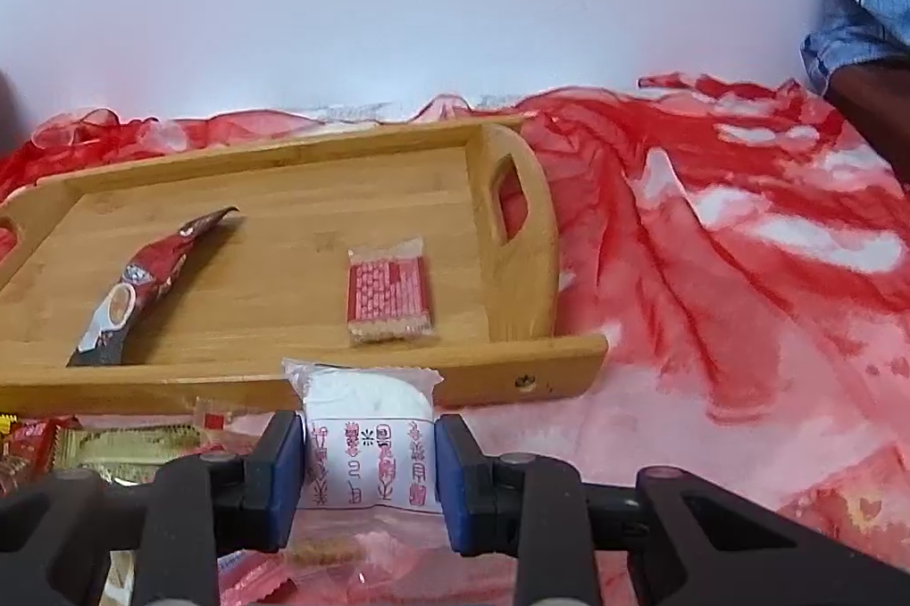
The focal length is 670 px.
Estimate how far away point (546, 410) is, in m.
0.251
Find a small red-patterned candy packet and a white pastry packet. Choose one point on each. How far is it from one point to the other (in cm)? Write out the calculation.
Small red-patterned candy packet: pixel (388, 293), depth ≈ 31.1 cm
White pastry packet: pixel (369, 438), depth ≈ 13.9 cm
Difference in the image plane ≈ 2.6 cm
Depth difference = 31.1 − 13.9 = 17.2 cm
Total distance = √(difference in the image plane² + depth difference²) = √(2.6² + 17.2²) = 17.4 cm
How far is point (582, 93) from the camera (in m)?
0.567
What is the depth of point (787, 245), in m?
0.323
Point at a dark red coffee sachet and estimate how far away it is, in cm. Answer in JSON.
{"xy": [146, 291], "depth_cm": 32.2}
